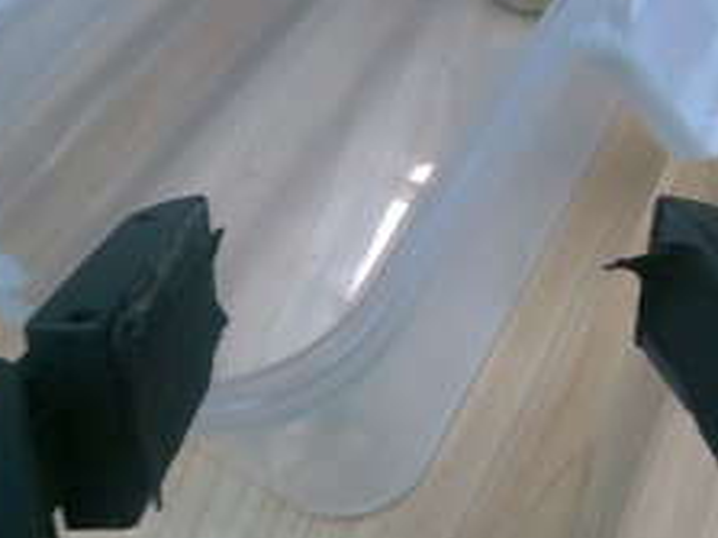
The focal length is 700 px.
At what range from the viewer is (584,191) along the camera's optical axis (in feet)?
0.802

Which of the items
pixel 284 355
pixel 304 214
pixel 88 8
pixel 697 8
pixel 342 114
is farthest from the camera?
pixel 88 8

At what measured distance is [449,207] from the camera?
0.142 meters

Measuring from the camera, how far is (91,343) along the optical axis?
70mm

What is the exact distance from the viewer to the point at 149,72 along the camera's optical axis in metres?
0.325

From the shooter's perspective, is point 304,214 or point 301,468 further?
point 304,214

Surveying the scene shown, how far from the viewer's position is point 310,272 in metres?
0.249

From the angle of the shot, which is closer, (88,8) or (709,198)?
(709,198)

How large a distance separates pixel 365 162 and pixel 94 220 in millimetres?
111

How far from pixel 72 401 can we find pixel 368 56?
25.6 cm

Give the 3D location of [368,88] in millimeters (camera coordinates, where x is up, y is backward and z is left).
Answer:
(76, -292, -4)

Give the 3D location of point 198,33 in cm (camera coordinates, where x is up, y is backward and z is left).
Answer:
(11.3, -33.4, 7.7)

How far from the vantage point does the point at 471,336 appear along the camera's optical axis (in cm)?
22.4

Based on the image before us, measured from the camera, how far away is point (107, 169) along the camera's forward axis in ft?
0.974

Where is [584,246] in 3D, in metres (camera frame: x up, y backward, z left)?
(0.008, -0.233, -0.076)

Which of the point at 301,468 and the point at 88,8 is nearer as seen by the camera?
the point at 301,468

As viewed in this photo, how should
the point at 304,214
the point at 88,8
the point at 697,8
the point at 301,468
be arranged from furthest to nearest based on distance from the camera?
the point at 88,8 → the point at 304,214 → the point at 301,468 → the point at 697,8

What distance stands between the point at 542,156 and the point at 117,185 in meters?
0.171

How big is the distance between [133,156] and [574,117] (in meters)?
0.181

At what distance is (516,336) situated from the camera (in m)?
0.221

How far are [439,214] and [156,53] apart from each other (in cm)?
23.9

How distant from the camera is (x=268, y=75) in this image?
12.16 inches

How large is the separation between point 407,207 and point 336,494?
0.342 feet
